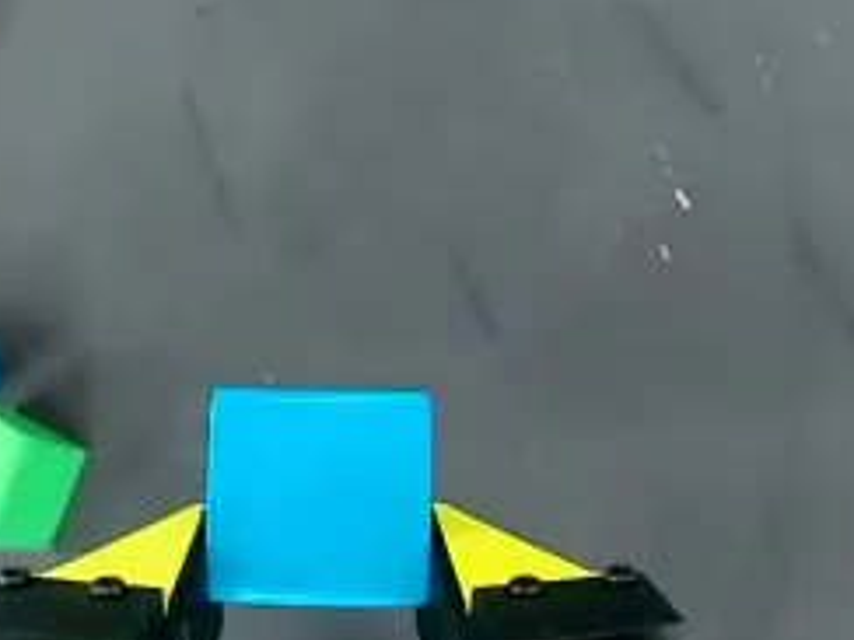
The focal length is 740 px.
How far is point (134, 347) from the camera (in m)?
0.19
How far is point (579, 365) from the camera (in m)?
0.17
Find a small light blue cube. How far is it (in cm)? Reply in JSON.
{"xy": [320, 498], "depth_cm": 9.5}
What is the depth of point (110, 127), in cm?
22.1
